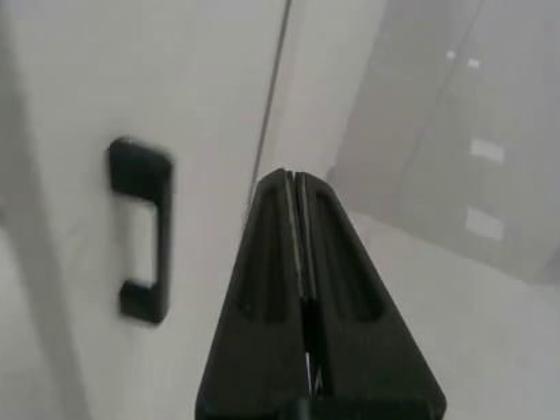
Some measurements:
Of the pair the spot at (482,273) and the spot at (448,133), the one farther out is the spot at (482,273).
From where the picture was taken, the spot at (450,331) is about 0.999 metres away.
Of the spot at (549,301) and the spot at (510,148), the one farther from the camera is the spot at (549,301).
From where the picture was taken, the spot at (530,278) is about 1.073 metres away.
Relative to the camera, the spot at (397,167) sits at a depth of 1.062 metres.
Straight-line distance, the spot at (397,167) to the spot at (549,301): 0.526 metres.
